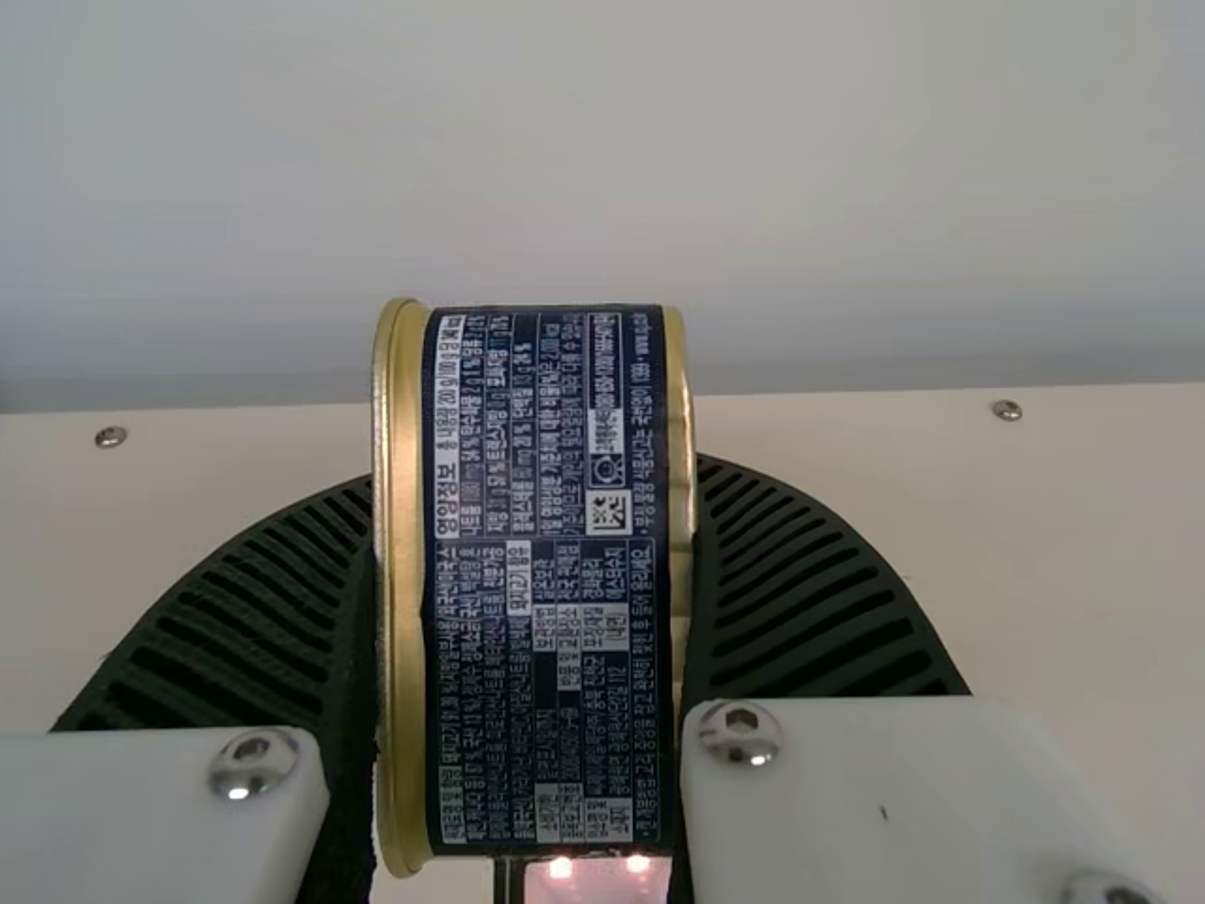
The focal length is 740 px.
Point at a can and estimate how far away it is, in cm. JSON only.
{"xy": [546, 586], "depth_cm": 10.1}
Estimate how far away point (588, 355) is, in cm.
10.4
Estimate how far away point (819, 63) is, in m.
0.31
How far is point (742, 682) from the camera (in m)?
0.08
